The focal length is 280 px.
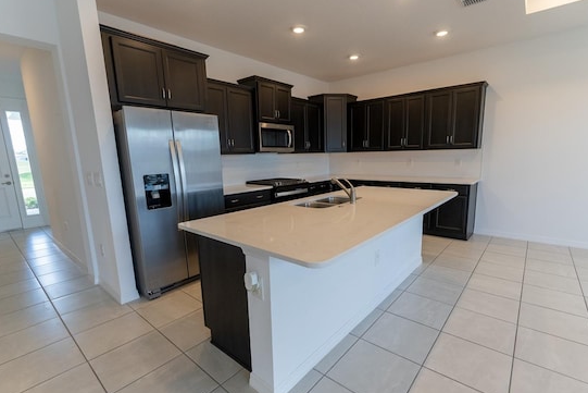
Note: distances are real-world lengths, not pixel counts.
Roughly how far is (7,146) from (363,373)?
22.2 feet

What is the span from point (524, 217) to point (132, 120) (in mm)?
4874

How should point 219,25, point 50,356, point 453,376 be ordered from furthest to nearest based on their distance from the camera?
1. point 219,25
2. point 50,356
3. point 453,376

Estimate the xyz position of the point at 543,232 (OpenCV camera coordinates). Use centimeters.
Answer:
(343, 50, 368)

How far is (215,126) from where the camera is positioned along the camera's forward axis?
9.56 feet

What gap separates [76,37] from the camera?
7.58ft

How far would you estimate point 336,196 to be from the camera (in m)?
2.75

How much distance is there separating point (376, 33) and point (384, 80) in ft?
5.58

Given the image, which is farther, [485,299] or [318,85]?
[318,85]

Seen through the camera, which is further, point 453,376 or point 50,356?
point 50,356

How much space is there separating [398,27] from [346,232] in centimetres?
281

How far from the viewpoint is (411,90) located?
4.56 metres

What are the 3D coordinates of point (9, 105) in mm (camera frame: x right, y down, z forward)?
(-4939, -1577, 5123)

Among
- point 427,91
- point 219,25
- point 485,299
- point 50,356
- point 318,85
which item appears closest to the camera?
point 50,356

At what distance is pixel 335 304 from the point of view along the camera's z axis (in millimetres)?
1862

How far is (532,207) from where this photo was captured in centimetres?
372

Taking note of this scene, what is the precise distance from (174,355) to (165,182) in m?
1.45

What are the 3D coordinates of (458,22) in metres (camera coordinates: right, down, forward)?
(1.81, -1.90, 3.04)

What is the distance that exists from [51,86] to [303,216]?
10.0ft

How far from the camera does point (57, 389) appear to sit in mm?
1626

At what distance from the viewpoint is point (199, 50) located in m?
3.68

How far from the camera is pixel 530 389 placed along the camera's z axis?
4.74 ft

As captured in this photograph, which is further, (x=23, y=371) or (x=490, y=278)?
(x=490, y=278)
